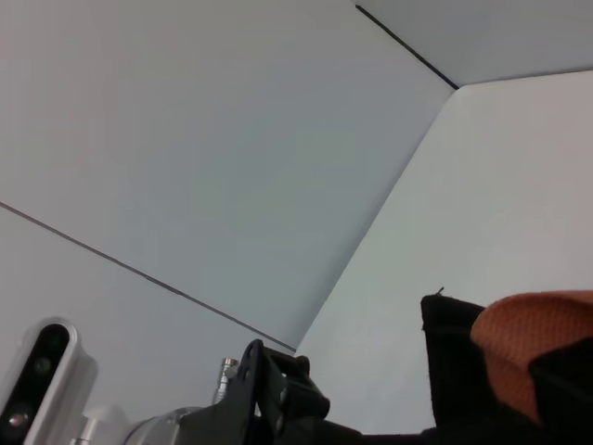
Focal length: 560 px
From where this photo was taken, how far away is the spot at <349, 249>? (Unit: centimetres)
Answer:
It's roughly 74 centimetres from the lens.
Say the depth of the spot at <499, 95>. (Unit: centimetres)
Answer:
Depth: 63 centimetres.
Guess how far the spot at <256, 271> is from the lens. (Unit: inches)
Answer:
The depth is 28 inches.
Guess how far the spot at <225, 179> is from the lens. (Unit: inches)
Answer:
The depth is 26 inches.
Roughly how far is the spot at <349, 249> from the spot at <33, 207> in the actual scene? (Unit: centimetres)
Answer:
~38 centimetres
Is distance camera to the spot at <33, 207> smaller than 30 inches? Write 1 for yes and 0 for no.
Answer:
1
